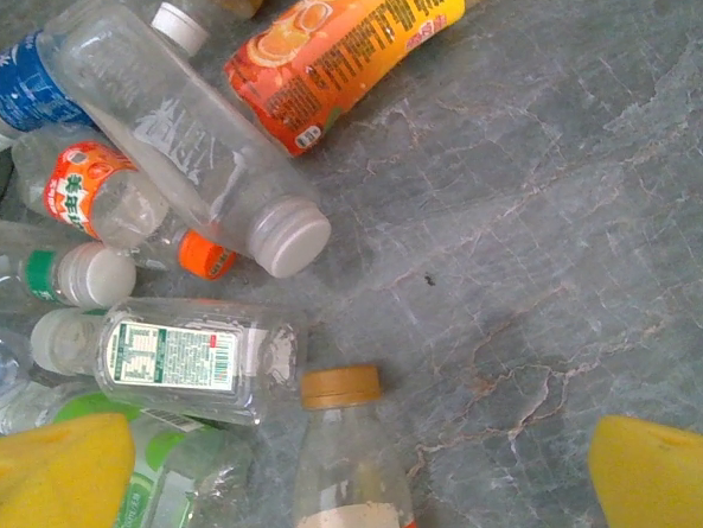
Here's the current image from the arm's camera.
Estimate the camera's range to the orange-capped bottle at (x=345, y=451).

21.1 cm.

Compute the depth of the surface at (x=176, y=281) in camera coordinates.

30.5 cm.

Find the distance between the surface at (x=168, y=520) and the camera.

22.2 cm.

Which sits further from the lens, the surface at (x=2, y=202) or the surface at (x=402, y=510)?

The surface at (x=2, y=202).

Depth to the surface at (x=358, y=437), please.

21.5 cm.

